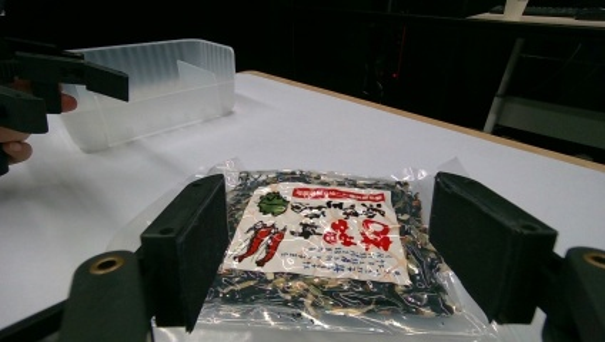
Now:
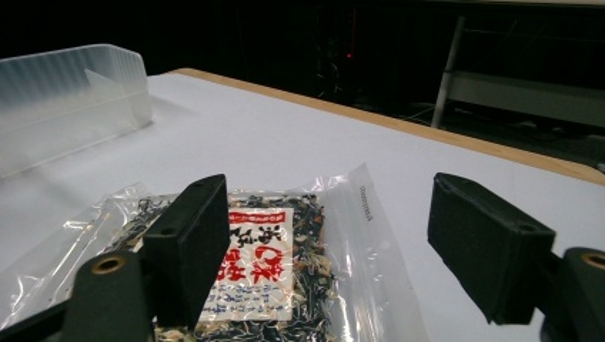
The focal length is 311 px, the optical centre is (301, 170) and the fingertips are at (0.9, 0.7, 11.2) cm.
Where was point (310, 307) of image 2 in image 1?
[426, 275]
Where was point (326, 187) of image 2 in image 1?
[416, 177]
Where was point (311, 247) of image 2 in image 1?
[415, 225]
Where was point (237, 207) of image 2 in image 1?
[335, 185]
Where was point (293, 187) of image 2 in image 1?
[380, 176]
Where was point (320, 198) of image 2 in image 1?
[412, 186]
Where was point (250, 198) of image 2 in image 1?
[345, 180]
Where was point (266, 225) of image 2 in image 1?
[367, 203]
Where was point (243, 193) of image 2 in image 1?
[337, 175]
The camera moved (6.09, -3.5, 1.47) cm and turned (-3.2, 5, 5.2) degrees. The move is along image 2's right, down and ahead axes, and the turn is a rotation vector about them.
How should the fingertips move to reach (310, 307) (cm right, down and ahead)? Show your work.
In image 1: (426, 275)
Lens distortion: small
With the camera's turn undone = (426, 275) rotated by (3.2, -5, -5.2) degrees = (402, 243)
Disparity in x = 402 − 310 = 92 px
Pixels from centre = 402 − 301 = 101 px
Depth = (focal length × move right − pixels from centre × move ahead) / disparity = (311 × 6.09 − 101 × 1.47) / 92 = (1893.99 − 148.47) / 92 = 1745.52 / 92 = 19.0 cm
Right of the camera = (x − centre x) × depth / focal length = (310 − 301) × 19.0 / 311 = 0.5 cm
Down from the camera = (y − centre y) × depth / focal length = (307 − 170) × 19.0 / 311 = 8.4 cm
From the fingertips = (right, down, depth) − fingertips = (0.5, 8.4, 19.0) − (0.9, 0.7, 11.2) = (-0.4, 7.7, 7.8) cm
Between the fingers? no
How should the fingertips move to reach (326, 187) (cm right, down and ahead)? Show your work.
In image 1: (416, 177)
Lens distortion: small
With the camera's turn undone = (416, 177) rotated by (3.2, -5, -5.2) degrees = (386, 151)
Disparity in x = 386 − 326 = 60 px
Pixels from centre = 386 − 301 = 85 px
Depth = (focal length × move right − pixels from centre × move ahead) / disparity = (311 × 6.09 − 85 × 1.47) / 60 = (1893.99 − 124.95) / 60 = 1769.04 / 60 = 29.5 cm
Right of the camera = (x − centre x) × depth / focal length = (326 − 301) × 29.5 / 311 = 2.4 cm
Down from the camera = (y − centre y) × depth / focal length = (187 − 170) × 29.5 / 311 = 1.6 cm
From the fingertips = (right, down, depth) − fingertips = (2.4, 1.6, 29.5) − (0.9, 0.7, 11.2) = (1.5, 0.9, 18.3) cm
Between the fingers? no
